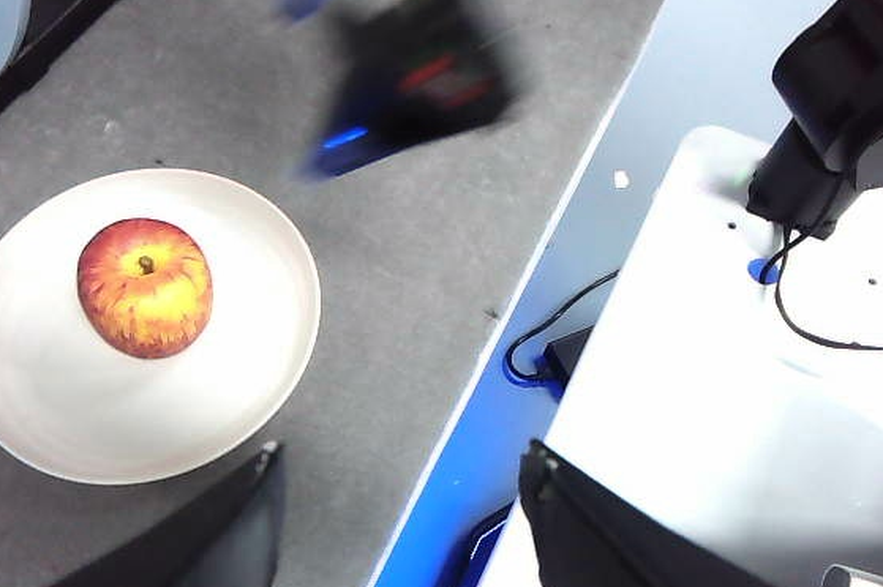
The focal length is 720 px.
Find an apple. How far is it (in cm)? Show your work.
Location: (146, 295)
Edge pixels: (145, 218), (145, 357)
Span in the image = 357 - 218 = 139 px
True span ≈ 7.8 cm
Depth = focal length * true span / span in the image = 720 * 7.8 / 139 = 40.4 cm
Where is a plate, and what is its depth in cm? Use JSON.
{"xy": [82, 411], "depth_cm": 40.3}
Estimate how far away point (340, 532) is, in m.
0.384
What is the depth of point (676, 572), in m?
0.085
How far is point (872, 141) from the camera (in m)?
0.370
